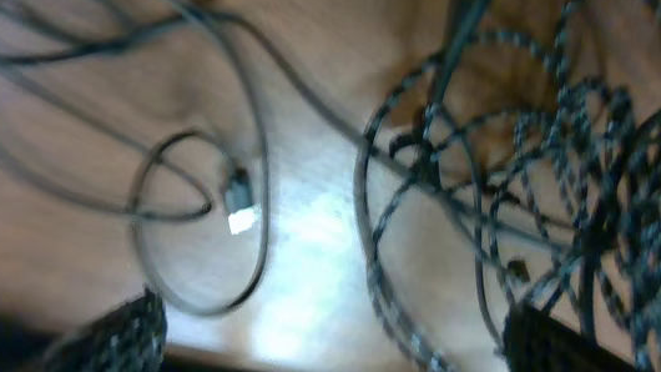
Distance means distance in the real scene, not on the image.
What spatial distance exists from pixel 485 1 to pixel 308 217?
139mm

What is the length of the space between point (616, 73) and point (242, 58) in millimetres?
180

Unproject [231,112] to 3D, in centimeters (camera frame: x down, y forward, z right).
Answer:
(-3.3, 18.5, -4.5)

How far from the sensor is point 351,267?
0.262m

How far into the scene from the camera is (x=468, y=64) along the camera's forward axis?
0.598 feet

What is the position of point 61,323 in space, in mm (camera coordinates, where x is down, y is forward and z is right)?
(88, 263, -172)

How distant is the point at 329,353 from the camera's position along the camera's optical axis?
1.061 feet

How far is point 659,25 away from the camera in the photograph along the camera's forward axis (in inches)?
7.10

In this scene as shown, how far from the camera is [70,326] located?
26.6 centimetres

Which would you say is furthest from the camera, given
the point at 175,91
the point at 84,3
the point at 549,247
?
the point at 549,247

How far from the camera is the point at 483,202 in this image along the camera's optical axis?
0.779 feet

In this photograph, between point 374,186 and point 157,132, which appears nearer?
point 157,132

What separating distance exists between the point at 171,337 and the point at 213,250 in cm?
9.3

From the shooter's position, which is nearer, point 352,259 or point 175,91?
point 175,91

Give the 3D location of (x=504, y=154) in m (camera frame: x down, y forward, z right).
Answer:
(-0.017, 0.217, 0.095)

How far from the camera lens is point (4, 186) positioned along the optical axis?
7.71 inches

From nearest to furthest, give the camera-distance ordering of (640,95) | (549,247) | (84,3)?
(84,3), (640,95), (549,247)

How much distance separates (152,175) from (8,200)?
0.072m

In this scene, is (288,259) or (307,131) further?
(288,259)

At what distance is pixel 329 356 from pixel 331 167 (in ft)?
0.609

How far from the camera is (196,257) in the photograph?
241 millimetres

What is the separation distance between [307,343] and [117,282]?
142 mm

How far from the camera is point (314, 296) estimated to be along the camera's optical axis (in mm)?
276
